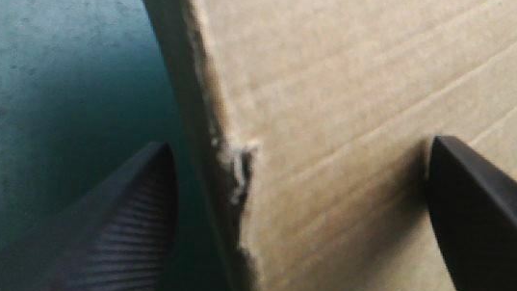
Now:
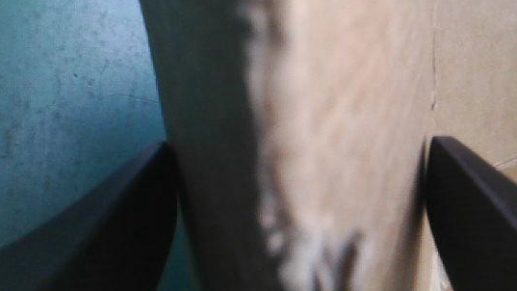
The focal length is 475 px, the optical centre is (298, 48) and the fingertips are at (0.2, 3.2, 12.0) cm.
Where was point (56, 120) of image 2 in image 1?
[1, 117]
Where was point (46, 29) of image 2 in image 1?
out of view
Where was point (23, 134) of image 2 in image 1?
out of view
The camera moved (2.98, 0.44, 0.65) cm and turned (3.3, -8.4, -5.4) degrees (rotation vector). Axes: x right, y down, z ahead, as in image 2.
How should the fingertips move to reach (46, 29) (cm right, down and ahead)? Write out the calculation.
Match in image 1: out of view, so can't triangulate
Estimated depth ≈ 31.0 cm
Right of the camera ≈ -16.2 cm
Down from the camera ≈ -1.2 cm
Offset = (right, down, depth) - fingertips = (-16.2, -1.2, 31.0) - (0.2, 3.2, 12.0) = (-16.4, -4.4, 19.0) cm
Between the fingers? no
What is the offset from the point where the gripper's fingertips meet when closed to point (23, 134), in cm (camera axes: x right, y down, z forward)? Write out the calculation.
Match in image 1: out of view, so can't triangulate
Estimated depth ≈ 29.0 cm
Right of the camera ≈ -16.6 cm
Down from the camera ≈ 5.2 cm
Offset = (right, down, depth) - fingertips = (-16.6, 5.2, 29.0) - (0.2, 3.2, 12.0) = (-16.8, 2.0, 17.0) cm
Between the fingers? no
